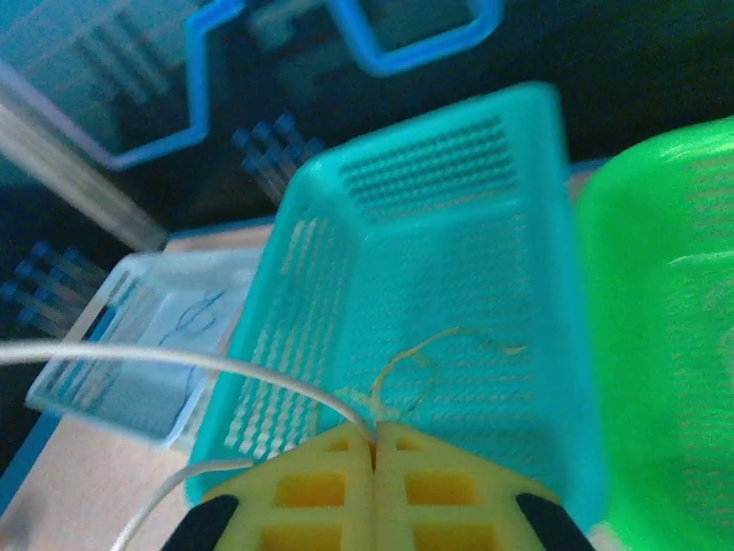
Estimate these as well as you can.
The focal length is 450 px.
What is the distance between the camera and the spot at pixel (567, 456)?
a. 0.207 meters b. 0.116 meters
a
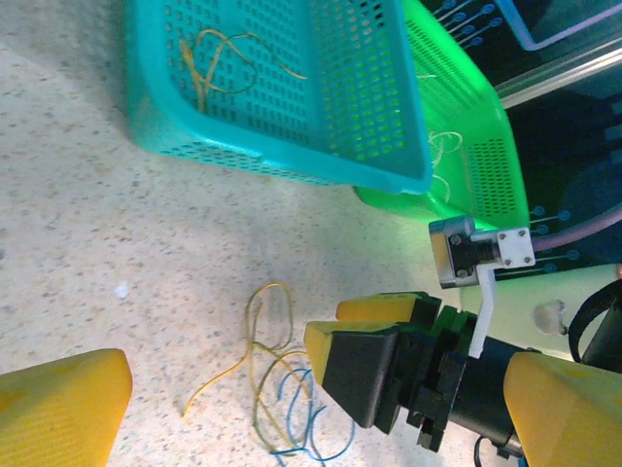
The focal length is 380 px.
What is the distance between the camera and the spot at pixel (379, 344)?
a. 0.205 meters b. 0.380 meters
a
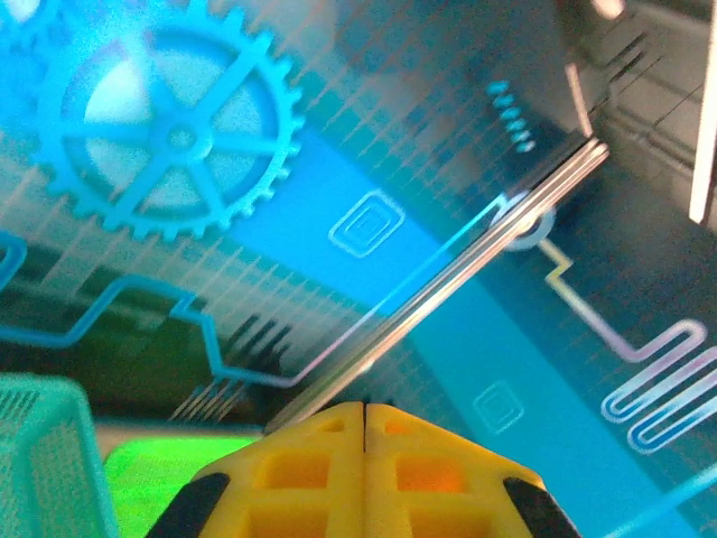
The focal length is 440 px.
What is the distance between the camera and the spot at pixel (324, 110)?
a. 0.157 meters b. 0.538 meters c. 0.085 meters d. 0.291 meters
b
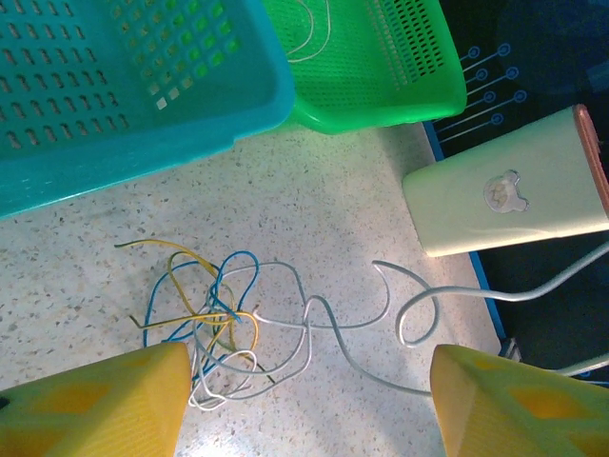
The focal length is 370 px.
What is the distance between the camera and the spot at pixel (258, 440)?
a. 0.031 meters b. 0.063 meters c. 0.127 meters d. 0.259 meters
d
